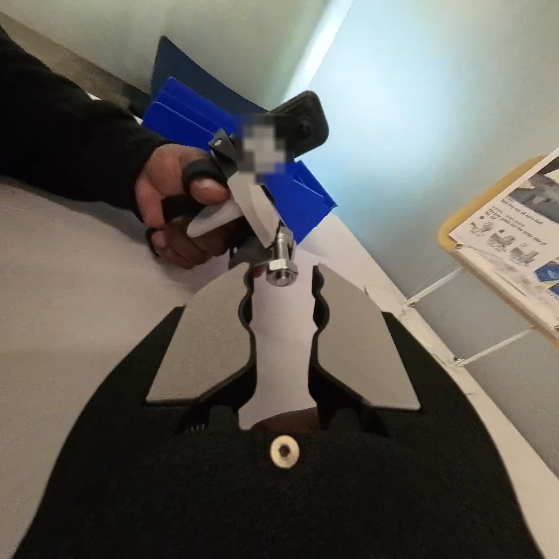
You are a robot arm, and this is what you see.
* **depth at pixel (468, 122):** 562 millimetres
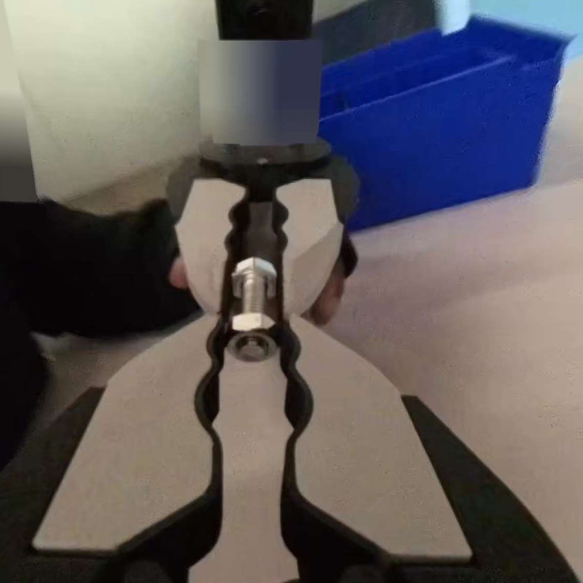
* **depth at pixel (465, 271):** 305 millimetres
